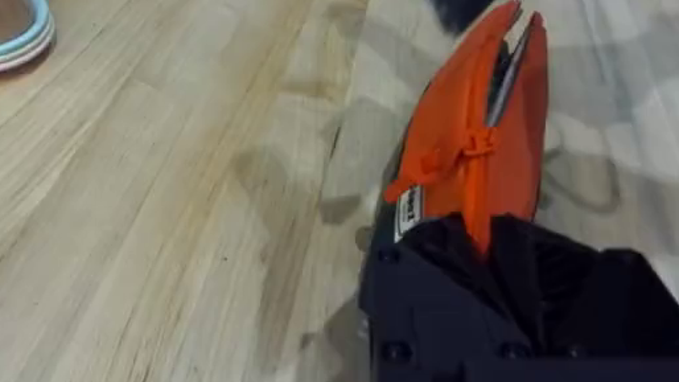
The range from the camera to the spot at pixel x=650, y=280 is 146 millimeters.
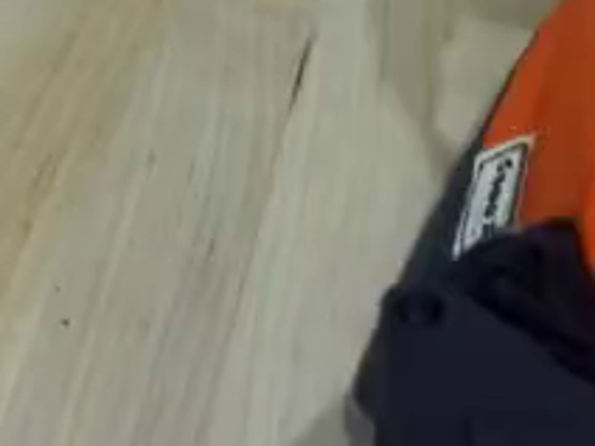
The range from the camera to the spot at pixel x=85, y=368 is 249 millimeters.
